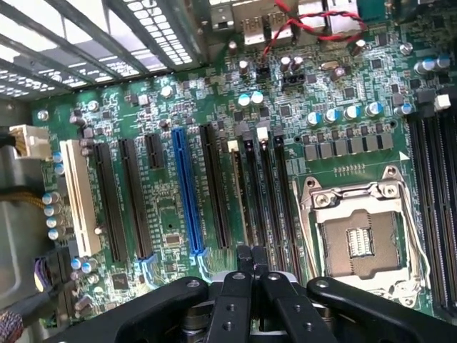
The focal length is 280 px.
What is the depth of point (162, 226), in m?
0.213
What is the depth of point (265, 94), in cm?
20.2
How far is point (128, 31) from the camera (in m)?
0.142
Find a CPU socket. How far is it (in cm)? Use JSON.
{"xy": [355, 239], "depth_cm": 19.9}
